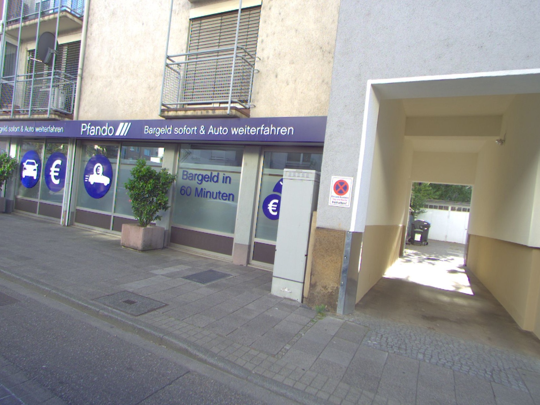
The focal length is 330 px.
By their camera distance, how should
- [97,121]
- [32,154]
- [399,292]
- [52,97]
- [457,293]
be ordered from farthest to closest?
[32,154] → [52,97] → [97,121] → [457,293] → [399,292]

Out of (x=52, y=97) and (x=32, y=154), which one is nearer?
(x=52, y=97)

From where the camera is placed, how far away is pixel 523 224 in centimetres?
562

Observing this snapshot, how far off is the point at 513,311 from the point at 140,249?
7036 mm

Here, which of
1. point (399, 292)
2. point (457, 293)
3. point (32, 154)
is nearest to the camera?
point (399, 292)

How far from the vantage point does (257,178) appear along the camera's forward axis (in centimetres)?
688

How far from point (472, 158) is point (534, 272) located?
9138 millimetres

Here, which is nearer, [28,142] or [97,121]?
[97,121]

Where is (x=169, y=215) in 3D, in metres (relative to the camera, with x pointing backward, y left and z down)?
(-7.85, 2.41, 0.31)

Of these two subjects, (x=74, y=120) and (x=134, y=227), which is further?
(x=74, y=120)

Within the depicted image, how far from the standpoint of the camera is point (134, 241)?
7.03m

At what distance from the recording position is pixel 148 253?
22.9 ft

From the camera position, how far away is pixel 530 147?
579cm

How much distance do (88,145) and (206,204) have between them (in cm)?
453

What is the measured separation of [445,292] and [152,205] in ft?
21.6

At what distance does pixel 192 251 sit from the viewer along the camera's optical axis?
7.49 metres

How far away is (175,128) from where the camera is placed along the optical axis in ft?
23.7

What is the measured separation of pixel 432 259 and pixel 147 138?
12256 millimetres

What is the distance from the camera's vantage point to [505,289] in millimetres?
6727

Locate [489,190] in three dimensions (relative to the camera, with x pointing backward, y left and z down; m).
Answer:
(-9.47, -6.01, -0.31)

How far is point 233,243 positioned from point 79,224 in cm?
521

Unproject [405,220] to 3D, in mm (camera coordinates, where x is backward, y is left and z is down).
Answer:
(-14043, -5580, 740)

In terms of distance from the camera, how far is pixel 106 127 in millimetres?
8205
